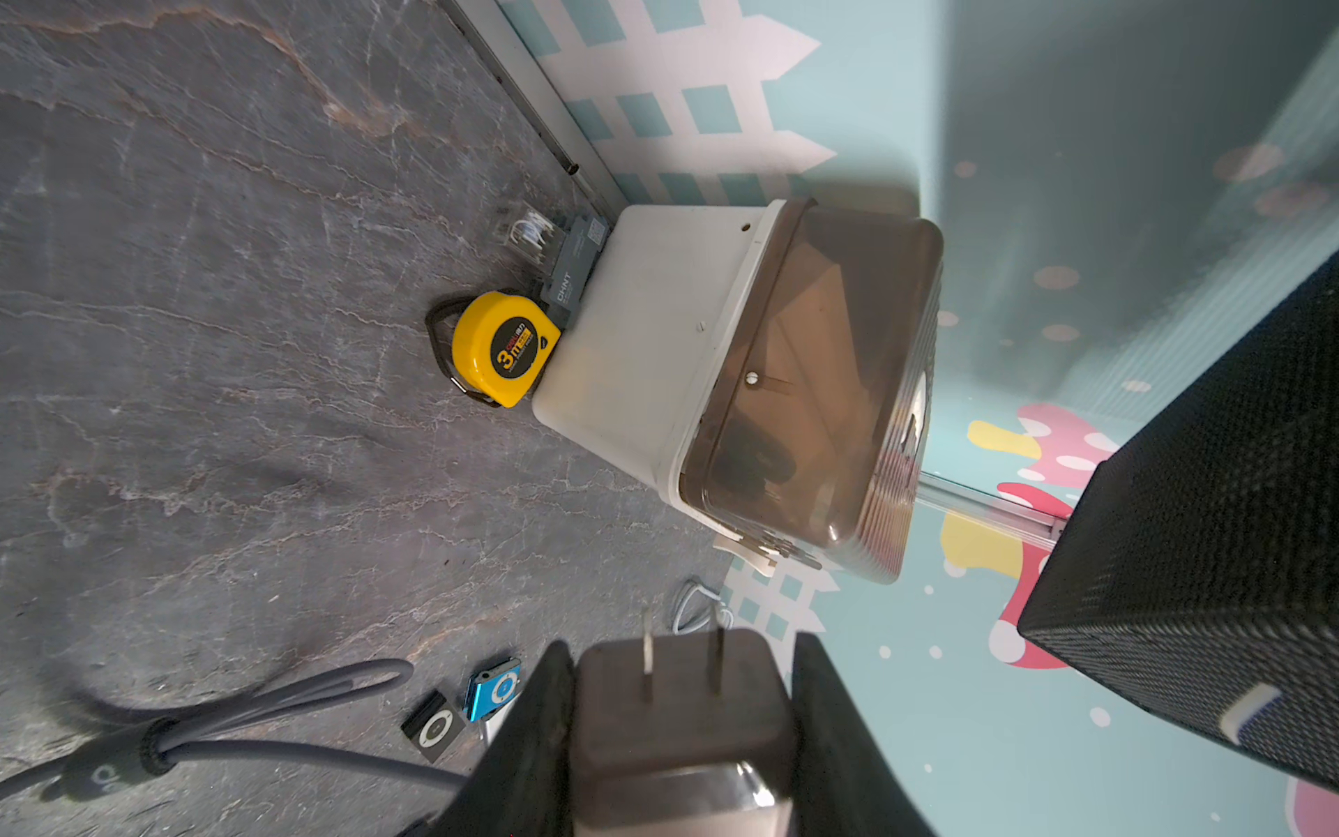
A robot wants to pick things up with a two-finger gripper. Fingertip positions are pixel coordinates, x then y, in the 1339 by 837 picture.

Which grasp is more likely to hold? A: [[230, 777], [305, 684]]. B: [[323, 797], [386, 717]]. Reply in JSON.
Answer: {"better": "B", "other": "slips"}

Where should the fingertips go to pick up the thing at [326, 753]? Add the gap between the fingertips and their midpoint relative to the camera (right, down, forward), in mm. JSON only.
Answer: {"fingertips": [[356, 781], [393, 731]], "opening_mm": 28, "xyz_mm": [-188, 205, 292]}

